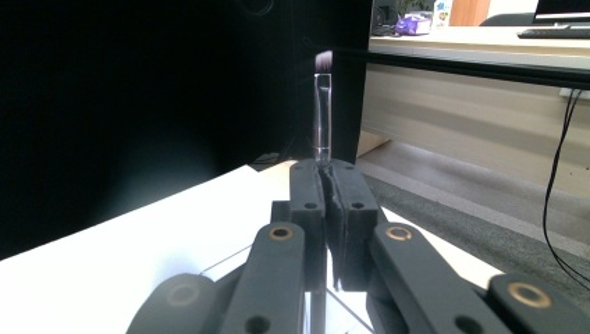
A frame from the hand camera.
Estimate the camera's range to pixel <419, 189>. Pixel <419, 189> sits about 61.5 in away.
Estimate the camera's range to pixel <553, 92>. Pixel <553, 92> sits about 39.5 in away.
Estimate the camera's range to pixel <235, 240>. Pixel <235, 240> sits about 14.7 in away.
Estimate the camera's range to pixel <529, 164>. Pixel <529, 164> sits about 44.6 in away.
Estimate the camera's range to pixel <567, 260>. Pixel <567, 260> sits about 44.3 in away.
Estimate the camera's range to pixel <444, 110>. Pixel <444, 110> sits about 51.1 in away.
